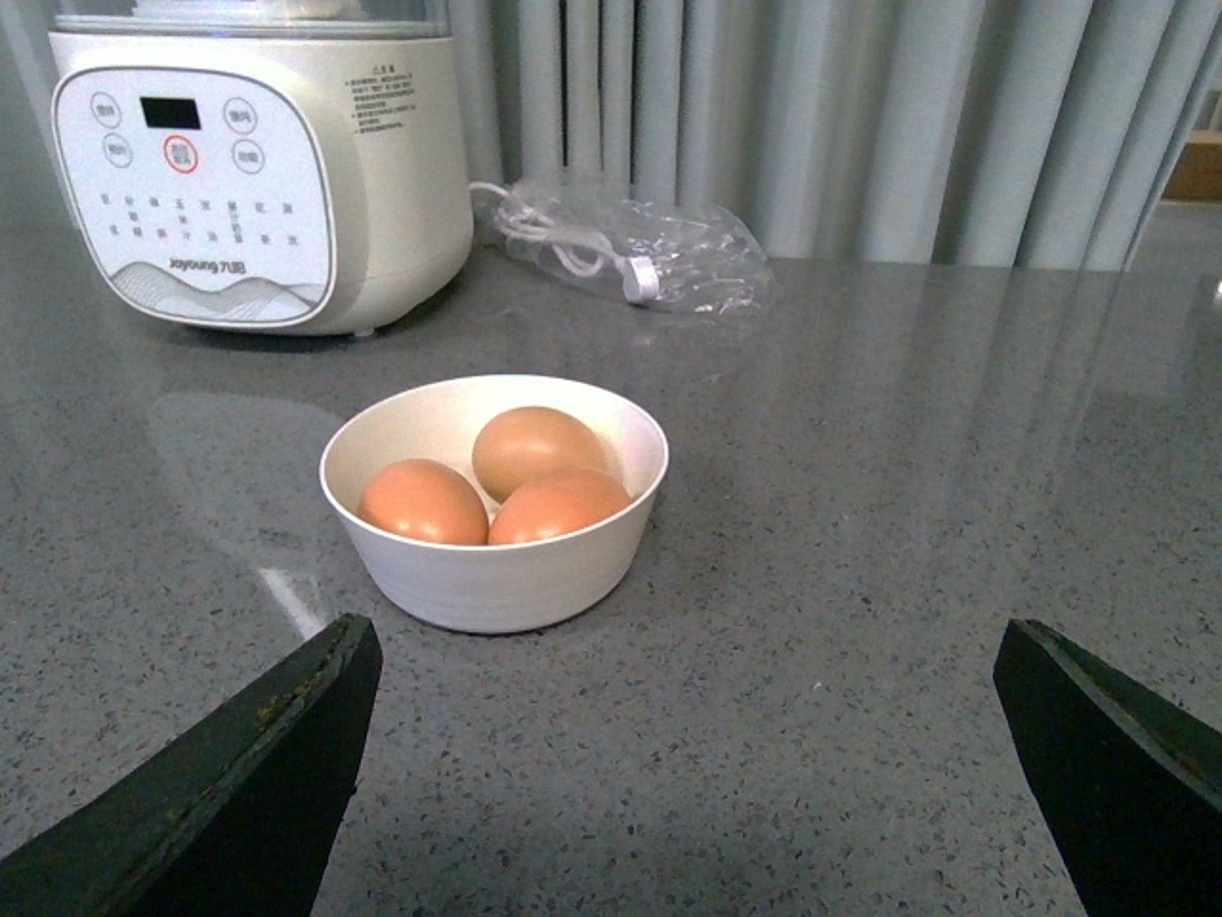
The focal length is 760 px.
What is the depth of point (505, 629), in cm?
24.6
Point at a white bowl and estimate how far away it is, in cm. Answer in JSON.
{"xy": [510, 587], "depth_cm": 22.9}
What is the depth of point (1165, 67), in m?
0.57
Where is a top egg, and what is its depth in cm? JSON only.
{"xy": [524, 444], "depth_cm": 28.2}
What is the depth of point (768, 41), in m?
0.61
